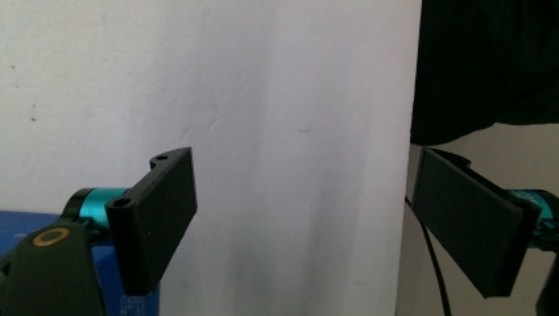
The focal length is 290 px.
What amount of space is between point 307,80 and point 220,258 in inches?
4.63

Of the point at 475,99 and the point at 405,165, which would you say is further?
the point at 475,99

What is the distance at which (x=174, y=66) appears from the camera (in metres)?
0.166

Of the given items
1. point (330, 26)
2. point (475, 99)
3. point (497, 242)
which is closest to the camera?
point (497, 242)

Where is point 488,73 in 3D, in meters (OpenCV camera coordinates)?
(0.190, -0.078, 0.259)

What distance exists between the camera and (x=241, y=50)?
16.5 centimetres

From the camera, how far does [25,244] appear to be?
0.201 feet

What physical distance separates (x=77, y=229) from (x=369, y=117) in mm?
147

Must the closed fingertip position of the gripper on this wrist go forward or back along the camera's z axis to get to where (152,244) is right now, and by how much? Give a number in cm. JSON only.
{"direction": "back", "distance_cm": 4.2}

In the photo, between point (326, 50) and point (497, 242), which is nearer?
point (497, 242)

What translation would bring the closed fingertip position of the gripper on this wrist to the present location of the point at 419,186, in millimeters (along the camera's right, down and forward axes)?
(41, 3, -11)

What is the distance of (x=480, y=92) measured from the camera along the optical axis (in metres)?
0.267

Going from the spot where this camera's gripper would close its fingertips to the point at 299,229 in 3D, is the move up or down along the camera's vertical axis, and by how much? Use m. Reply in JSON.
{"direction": "down", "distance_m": 0.035}

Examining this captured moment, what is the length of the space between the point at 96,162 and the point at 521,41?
34.2 centimetres

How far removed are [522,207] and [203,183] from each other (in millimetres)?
145

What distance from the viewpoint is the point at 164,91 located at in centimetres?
16.7

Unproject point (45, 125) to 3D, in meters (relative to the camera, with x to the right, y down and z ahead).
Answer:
(-0.139, -0.019, 0.169)

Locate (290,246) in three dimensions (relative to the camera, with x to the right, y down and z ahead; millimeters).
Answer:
(7, 53, 171)

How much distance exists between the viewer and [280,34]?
6.44 inches

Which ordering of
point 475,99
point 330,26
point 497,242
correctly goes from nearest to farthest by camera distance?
point 497,242
point 330,26
point 475,99

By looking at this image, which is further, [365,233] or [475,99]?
[475,99]

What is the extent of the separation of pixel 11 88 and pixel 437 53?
33.3 cm

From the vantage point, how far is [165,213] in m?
0.080

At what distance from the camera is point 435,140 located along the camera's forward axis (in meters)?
0.314

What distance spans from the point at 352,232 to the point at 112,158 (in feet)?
0.490

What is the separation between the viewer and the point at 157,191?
7.6 centimetres

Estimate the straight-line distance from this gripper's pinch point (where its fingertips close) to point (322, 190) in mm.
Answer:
59
